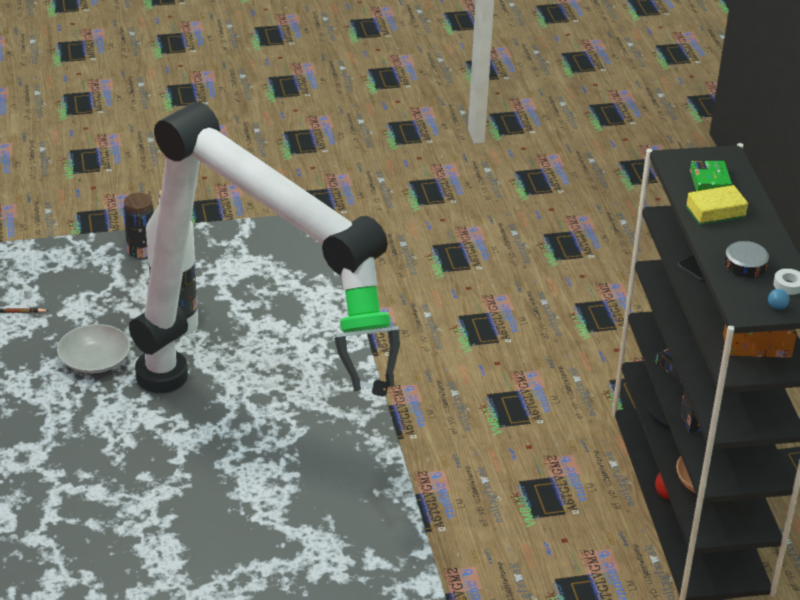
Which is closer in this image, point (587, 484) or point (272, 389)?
point (272, 389)

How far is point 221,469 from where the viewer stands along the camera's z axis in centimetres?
324.3

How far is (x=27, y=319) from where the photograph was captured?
3561 millimetres

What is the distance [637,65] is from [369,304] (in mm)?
2998

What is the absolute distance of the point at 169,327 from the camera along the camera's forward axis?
3331mm

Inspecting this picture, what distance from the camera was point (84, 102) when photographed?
550.8 cm

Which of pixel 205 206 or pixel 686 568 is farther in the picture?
pixel 205 206

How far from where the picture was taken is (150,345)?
10.925 feet

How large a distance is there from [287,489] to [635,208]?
7.232 ft

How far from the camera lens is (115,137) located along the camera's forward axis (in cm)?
536.1

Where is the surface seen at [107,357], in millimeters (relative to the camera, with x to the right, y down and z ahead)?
(-558, 110, 3471)

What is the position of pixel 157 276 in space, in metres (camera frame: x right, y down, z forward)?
(-0.430, -0.042, 3.229)

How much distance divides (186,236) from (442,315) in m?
1.648

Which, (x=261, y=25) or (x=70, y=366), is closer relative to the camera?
(x=70, y=366)

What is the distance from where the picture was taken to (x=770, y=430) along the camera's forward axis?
3718 mm

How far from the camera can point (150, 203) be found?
3662 millimetres

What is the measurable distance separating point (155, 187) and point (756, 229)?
201.6cm
